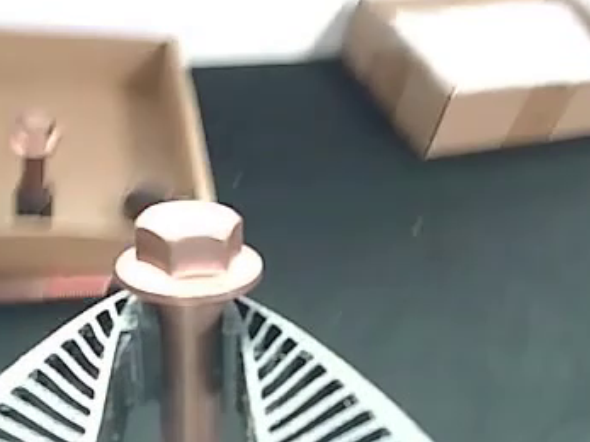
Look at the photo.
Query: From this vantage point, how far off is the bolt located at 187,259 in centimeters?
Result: 12 cm
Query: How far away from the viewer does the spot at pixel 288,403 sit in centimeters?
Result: 10 cm
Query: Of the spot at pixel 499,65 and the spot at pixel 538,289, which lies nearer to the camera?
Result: the spot at pixel 538,289
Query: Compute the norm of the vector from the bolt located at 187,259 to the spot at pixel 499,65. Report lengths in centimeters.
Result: 57 cm
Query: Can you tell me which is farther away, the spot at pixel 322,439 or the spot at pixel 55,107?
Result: the spot at pixel 55,107
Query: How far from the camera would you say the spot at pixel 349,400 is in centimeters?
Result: 10 cm
